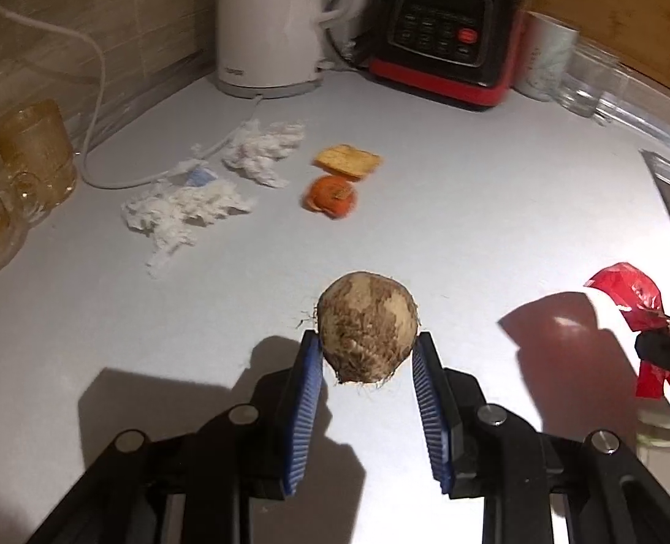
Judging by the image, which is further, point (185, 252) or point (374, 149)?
point (374, 149)

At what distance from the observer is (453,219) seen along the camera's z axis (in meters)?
0.298

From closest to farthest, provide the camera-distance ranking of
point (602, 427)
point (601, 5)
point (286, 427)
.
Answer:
point (286, 427), point (602, 427), point (601, 5)

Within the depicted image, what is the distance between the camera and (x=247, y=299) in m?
0.241

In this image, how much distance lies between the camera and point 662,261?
28.1 cm

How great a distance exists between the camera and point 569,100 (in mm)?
494

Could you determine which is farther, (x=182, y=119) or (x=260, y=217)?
(x=182, y=119)

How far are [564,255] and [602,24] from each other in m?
0.617

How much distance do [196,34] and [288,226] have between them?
15.31 inches

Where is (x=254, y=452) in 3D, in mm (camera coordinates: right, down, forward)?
(-17, 37, 70)

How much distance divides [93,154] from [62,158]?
73 mm

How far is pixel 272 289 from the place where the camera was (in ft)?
0.810

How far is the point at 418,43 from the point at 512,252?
1.010 feet

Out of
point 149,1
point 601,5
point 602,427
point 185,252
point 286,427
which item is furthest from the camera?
point 601,5

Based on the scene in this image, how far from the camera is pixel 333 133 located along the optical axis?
377 mm

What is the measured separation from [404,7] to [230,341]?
0.441 metres

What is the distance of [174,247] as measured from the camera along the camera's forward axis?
0.874 ft

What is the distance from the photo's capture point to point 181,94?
444mm

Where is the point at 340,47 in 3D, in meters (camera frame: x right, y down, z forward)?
(0.003, -0.323, 0.476)

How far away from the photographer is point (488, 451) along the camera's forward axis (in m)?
0.066

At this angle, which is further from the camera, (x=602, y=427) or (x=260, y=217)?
(x=260, y=217)

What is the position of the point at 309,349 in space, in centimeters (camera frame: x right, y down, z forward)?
(-0.8, 2.2, 10.8)

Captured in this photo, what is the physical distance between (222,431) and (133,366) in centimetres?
16.8
